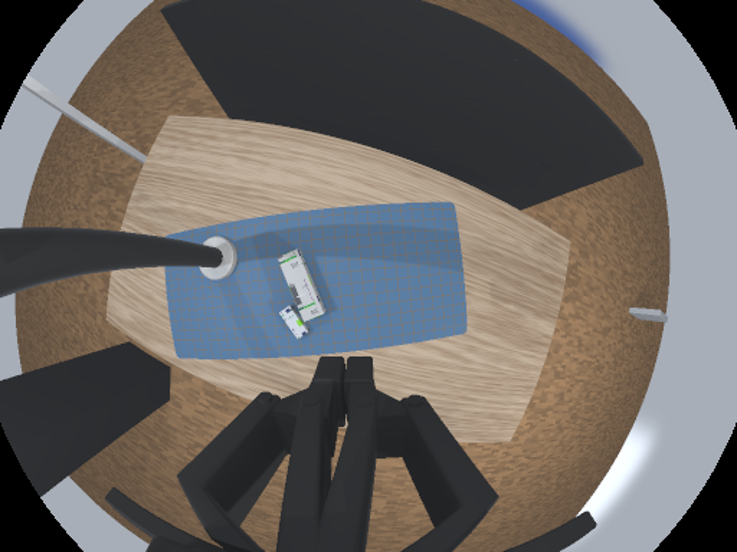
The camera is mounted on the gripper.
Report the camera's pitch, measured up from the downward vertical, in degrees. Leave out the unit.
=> 6
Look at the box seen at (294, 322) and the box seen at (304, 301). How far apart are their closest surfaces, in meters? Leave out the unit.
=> 0.010
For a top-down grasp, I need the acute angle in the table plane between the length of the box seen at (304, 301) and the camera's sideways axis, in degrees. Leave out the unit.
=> 67
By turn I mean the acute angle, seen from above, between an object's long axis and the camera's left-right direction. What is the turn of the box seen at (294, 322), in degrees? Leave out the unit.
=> 55
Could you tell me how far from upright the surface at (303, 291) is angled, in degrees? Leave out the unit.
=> 89
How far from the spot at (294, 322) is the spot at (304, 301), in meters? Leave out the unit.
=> 0.055
